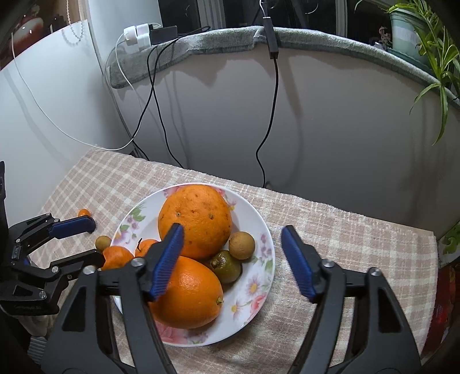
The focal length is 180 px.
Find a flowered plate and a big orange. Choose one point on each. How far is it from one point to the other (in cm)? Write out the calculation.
Flowered plate: pixel (243, 299), depth ~ 12.7 cm
Big orange: pixel (197, 206), depth ~ 14.7 cm
Offset across the image ~ 8.8 cm
Depth offset = 14.7 - 12.7 = 2.0 cm
Distance = sqrt(offset across the image**2 + depth offset**2) = sqrt(8.8**2 + 2.0**2) = 9.0 cm
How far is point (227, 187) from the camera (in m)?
0.24
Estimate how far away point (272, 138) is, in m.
0.34
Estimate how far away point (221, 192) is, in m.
0.20
